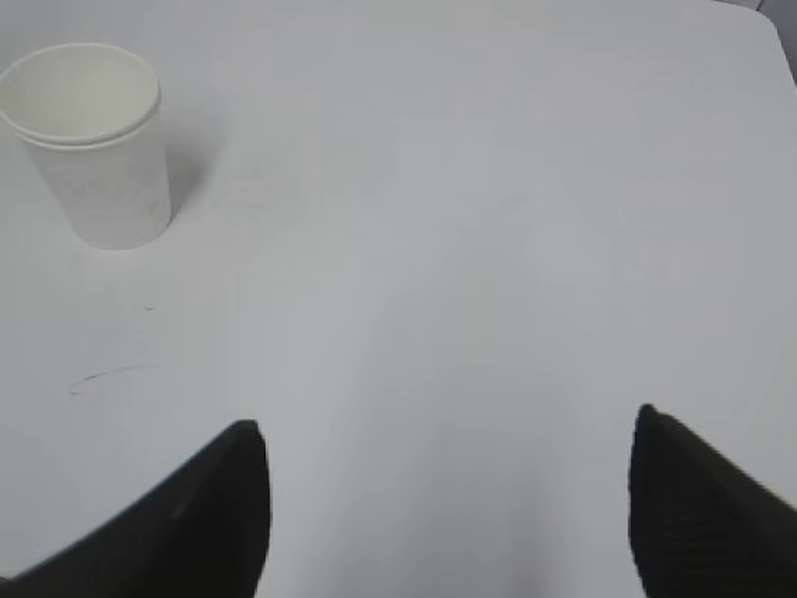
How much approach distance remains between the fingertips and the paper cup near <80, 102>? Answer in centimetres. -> 28.7 cm
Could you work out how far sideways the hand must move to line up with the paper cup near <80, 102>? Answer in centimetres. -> Left by 18.9 cm
